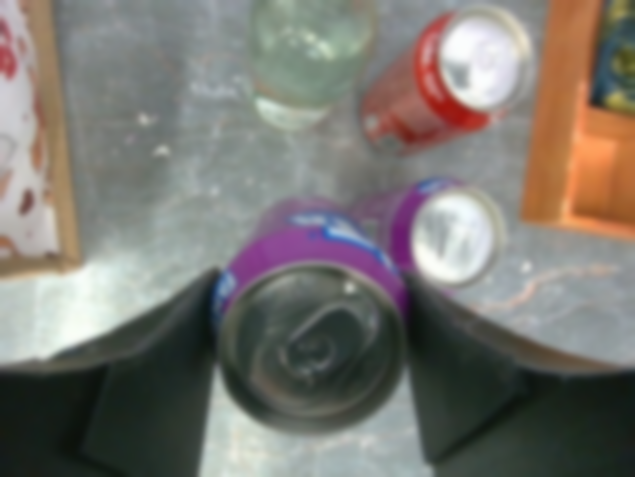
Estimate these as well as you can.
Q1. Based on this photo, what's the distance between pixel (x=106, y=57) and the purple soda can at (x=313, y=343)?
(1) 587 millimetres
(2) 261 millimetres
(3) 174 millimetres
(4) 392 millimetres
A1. 2

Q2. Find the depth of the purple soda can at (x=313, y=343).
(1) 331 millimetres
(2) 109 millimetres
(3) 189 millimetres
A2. 2

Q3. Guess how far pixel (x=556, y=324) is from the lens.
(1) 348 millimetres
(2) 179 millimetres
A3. 1

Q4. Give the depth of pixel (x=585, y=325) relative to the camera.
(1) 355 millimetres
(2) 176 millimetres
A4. 1

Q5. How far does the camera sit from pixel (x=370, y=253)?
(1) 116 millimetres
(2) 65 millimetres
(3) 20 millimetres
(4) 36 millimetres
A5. 1

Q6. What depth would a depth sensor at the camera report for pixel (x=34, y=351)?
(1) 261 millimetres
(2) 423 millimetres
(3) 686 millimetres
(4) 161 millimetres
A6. 1

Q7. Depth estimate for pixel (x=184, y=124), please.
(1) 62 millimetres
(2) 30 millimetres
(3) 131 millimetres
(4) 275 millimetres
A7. 4

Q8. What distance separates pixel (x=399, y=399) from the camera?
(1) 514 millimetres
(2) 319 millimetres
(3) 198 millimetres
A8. 2

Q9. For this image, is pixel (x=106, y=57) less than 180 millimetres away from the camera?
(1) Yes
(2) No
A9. 2

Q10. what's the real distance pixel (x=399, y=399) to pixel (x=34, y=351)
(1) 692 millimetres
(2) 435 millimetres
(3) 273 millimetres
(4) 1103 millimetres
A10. 3

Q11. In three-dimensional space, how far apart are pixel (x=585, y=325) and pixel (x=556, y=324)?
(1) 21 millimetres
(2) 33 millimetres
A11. 2

